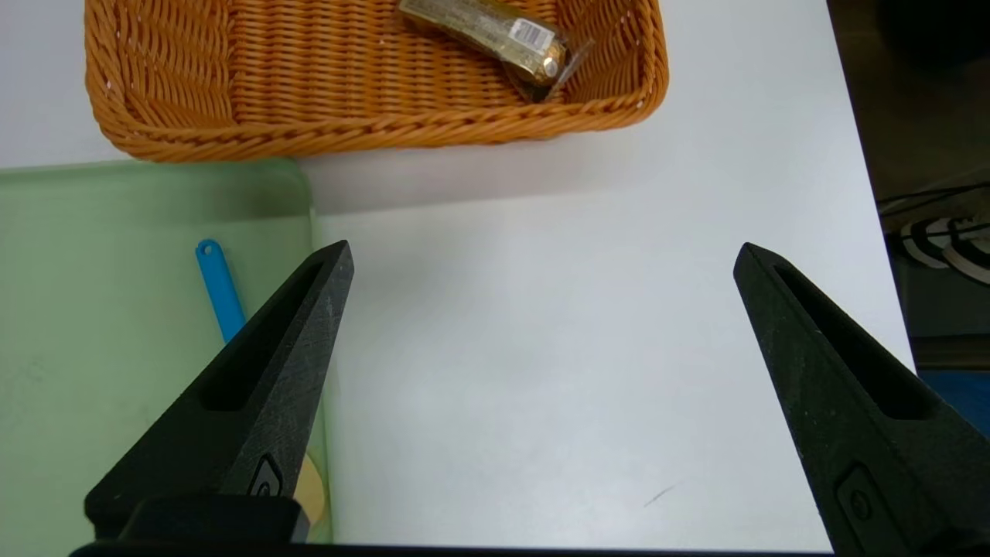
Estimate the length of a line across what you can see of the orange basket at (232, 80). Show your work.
Actual size: about 29.8 cm
Edges: (86, 80), (667, 80)
Size in the image = 667 - 86 = 581 px
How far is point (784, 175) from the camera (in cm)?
37.5
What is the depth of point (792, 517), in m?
0.329
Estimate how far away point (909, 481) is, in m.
0.063
